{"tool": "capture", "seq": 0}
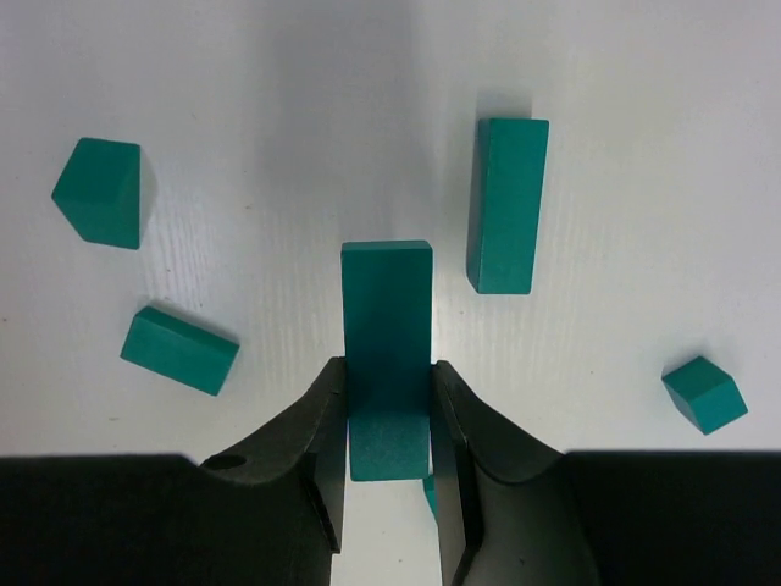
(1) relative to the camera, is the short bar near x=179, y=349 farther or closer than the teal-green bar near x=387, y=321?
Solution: farther
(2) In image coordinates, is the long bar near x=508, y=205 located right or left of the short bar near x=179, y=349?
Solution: right
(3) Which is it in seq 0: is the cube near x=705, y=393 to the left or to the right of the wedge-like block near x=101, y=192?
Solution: right
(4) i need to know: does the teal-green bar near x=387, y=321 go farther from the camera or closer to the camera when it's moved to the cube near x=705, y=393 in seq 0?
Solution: farther
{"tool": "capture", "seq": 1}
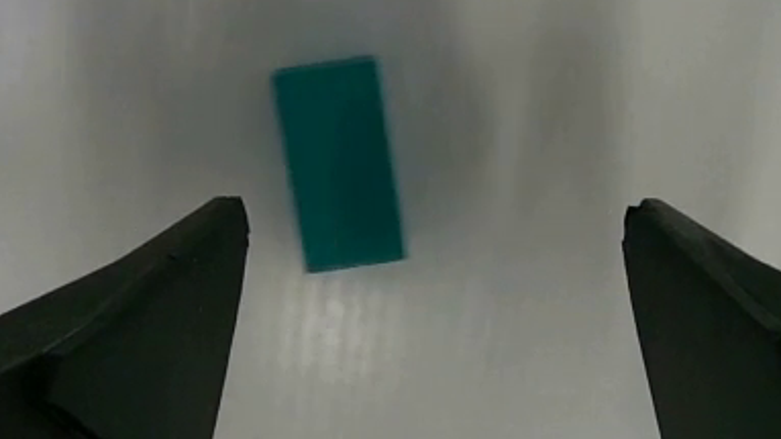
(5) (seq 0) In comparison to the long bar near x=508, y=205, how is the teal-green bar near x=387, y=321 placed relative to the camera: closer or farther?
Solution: closer
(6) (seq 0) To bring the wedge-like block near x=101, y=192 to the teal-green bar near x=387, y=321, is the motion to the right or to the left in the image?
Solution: right
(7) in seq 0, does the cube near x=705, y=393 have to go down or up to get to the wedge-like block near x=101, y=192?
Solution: up
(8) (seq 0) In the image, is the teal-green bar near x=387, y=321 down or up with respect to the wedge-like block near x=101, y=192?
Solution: down
